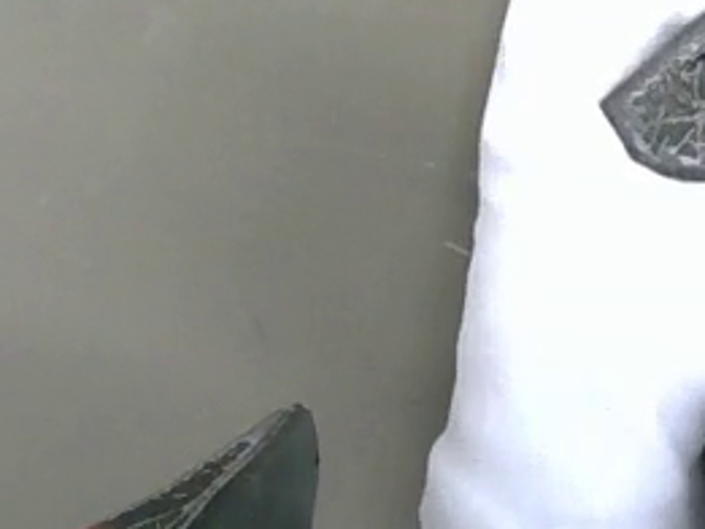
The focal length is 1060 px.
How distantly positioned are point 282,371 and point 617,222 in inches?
2.41

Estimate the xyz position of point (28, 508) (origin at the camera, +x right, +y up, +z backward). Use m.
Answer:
(-0.050, -0.039, -0.176)

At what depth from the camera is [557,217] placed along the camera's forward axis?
0.146 m

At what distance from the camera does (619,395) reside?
14.3 centimetres

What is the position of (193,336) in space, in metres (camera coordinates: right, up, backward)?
(-0.024, -0.011, -0.173)

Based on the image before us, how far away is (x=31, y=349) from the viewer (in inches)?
6.74

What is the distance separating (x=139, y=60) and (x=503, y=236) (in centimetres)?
6.0

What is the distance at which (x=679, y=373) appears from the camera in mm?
142

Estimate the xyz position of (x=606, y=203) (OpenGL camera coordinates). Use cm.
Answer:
(3.6, 0.9, -14.5)

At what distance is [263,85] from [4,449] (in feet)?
0.228

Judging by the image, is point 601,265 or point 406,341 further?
point 406,341

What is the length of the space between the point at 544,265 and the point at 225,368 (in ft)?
0.186

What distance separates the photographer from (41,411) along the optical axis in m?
0.173

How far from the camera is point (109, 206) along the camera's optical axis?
168mm

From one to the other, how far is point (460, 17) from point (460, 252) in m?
0.037

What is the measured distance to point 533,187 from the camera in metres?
0.147

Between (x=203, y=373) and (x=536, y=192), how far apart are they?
62mm

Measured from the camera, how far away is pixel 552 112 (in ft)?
0.484

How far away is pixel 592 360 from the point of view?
14.4 cm
